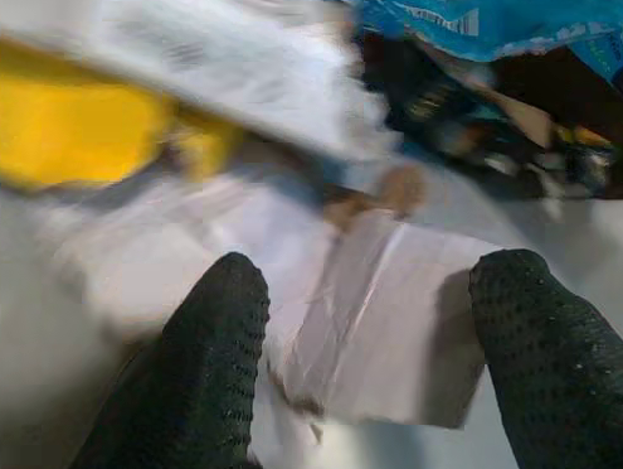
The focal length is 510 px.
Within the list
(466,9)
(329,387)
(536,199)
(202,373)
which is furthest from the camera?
(536,199)

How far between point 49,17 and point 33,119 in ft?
0.072

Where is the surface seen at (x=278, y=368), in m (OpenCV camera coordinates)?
(-0.008, 0.032, 0.121)

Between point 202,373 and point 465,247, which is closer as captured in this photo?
point 202,373

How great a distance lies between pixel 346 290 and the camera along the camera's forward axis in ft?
0.383

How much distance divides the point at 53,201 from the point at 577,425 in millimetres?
120

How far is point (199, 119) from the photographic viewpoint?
12.4 cm

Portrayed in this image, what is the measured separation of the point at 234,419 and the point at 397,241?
55 millimetres

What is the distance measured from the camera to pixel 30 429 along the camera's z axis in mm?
106

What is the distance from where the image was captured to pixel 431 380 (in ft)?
0.335

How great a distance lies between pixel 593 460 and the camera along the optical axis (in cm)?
5.9

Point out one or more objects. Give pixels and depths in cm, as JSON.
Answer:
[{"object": "flat white paper scrap", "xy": [379, 319], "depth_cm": 10.6}]

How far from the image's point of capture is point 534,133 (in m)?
0.196

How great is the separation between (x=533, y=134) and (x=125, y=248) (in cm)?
15.7

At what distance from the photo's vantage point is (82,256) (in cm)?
12.0

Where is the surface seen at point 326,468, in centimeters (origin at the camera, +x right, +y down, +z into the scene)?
(0.4, 5.8, 12.5)

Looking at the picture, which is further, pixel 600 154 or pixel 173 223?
pixel 600 154

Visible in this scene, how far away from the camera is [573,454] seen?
62 millimetres
